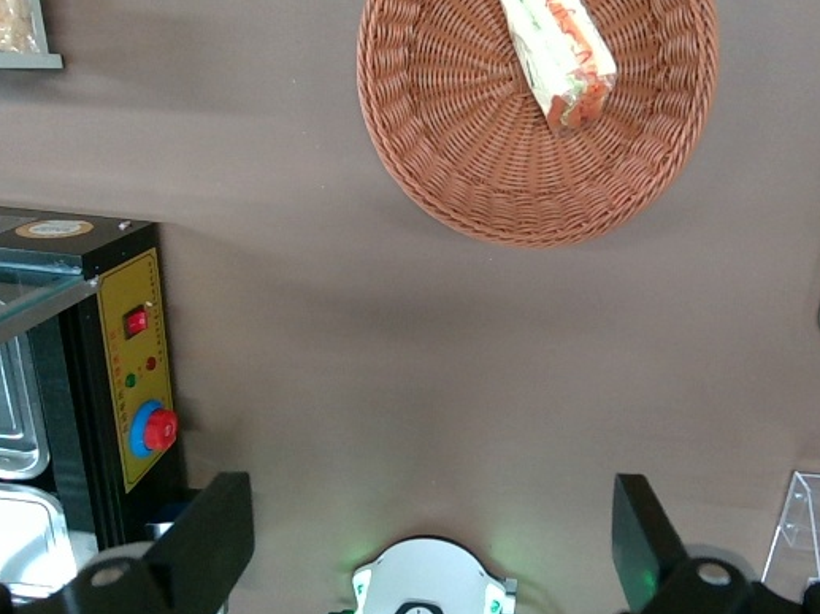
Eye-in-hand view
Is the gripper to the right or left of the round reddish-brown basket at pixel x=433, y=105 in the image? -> right
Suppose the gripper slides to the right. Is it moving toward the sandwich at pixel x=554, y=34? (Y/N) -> Y
